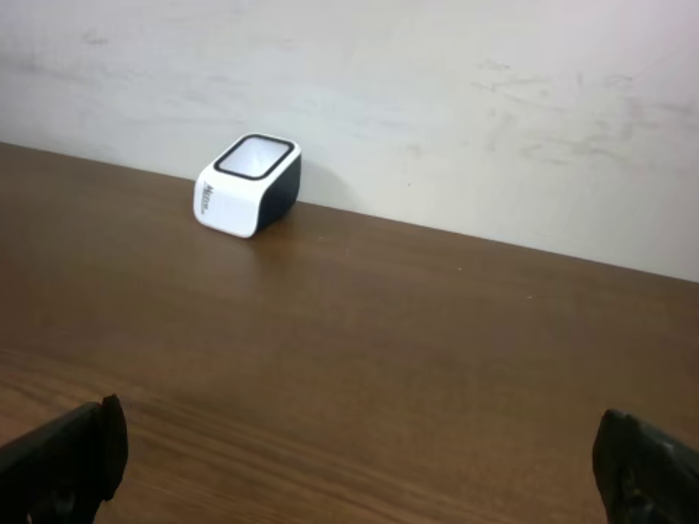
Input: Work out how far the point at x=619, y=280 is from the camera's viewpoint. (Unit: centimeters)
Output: ~56.0 centimeters
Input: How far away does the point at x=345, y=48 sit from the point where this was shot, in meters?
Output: ~0.567 meters
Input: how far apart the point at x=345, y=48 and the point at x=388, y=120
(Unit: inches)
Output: ~3.9 inches
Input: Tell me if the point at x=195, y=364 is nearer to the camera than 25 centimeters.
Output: No
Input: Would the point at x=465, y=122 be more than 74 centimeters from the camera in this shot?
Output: No
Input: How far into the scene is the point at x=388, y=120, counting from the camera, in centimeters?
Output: ~59.1 centimeters
